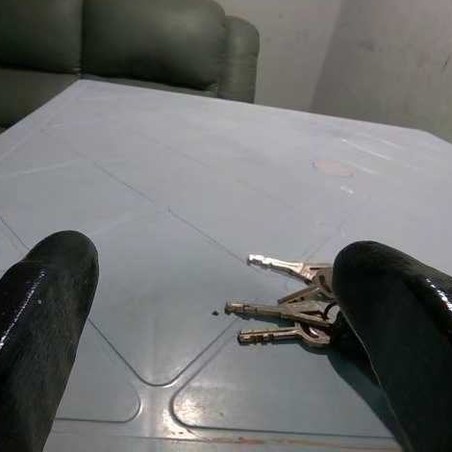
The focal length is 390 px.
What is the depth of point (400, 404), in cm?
7.5
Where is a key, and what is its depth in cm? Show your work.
Location: (313, 337)
Endpoints: (240, 332), (328, 336)
Apparent size = √((328 − 240)² + (336 − 332)²) = 88 px
Real size ≈ 4.6 cm
Distance = focal length × real size / apparent size = 390 × 4.6 / 88 = 20.4 cm
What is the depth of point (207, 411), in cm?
15.4
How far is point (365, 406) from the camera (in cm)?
16.7
